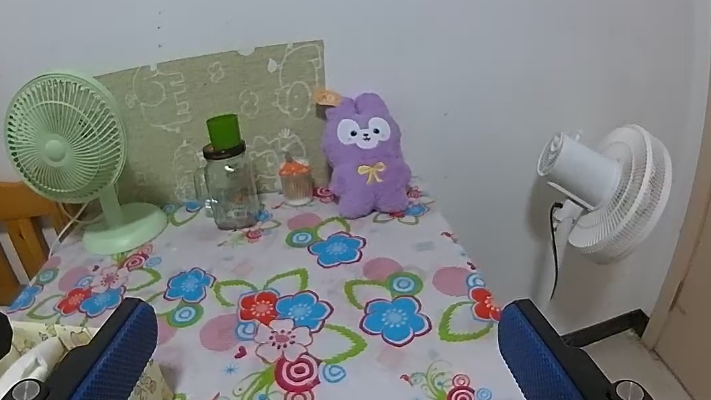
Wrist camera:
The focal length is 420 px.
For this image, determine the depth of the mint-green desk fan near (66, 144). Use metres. 0.523 metres
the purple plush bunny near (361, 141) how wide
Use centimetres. 12.4 centimetres
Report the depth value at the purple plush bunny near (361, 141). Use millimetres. 690 millimetres
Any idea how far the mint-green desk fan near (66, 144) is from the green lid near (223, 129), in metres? 0.250 metres
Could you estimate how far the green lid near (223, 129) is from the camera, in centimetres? 63.7 centimetres
